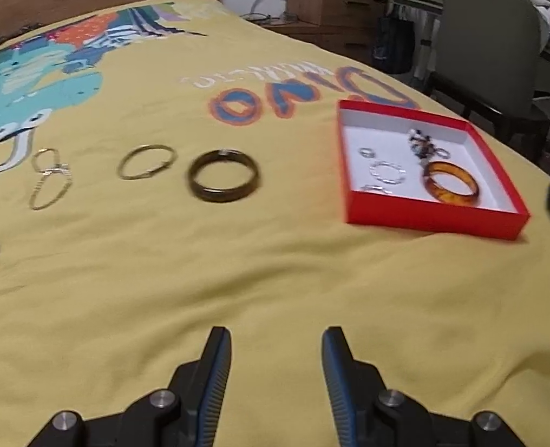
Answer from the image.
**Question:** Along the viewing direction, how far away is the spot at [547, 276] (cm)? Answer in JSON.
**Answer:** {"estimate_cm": 25.4}

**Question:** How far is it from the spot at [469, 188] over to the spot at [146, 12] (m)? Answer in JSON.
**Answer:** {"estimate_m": 1.389}

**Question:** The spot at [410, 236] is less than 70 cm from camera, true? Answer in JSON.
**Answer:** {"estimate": true}

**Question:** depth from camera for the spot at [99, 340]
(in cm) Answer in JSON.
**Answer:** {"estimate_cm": 20.6}

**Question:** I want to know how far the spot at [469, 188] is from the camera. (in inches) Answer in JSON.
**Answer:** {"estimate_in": 14.1}

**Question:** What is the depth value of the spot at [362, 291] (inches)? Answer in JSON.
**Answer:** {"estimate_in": 9.6}

